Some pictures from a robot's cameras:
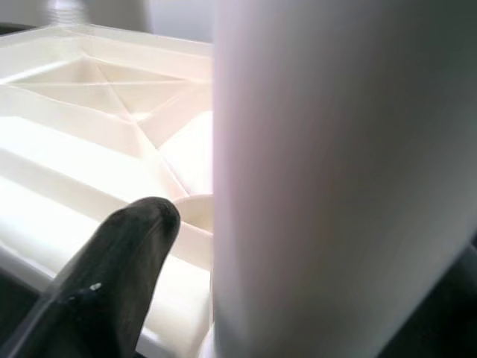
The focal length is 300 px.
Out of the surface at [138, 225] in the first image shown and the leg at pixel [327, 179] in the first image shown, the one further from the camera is the surface at [138, 225] in the first image shown.
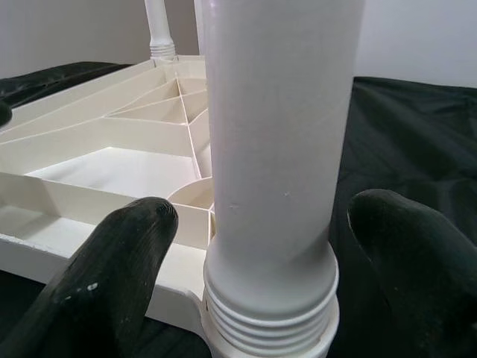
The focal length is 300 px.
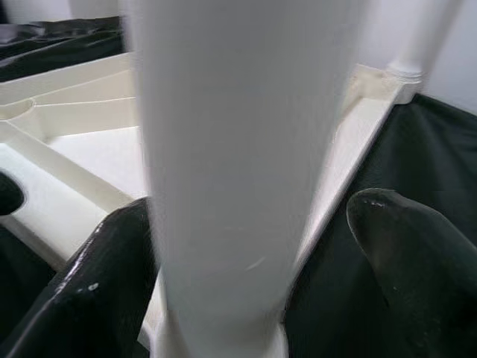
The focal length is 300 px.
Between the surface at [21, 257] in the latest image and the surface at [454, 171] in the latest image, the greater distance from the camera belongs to the surface at [454, 171] in the latest image.
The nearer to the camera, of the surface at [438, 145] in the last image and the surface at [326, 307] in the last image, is the surface at [326, 307] in the last image.
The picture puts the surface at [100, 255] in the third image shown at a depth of 6.2 cm.
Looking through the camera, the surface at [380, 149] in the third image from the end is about 4.6 cm away.
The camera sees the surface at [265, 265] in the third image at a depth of 6.5 cm.
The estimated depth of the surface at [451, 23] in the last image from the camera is 36.5 cm.
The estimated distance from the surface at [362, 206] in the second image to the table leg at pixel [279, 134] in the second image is 4.3 cm.
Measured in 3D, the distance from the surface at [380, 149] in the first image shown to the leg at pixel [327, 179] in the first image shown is 0.9 cm.
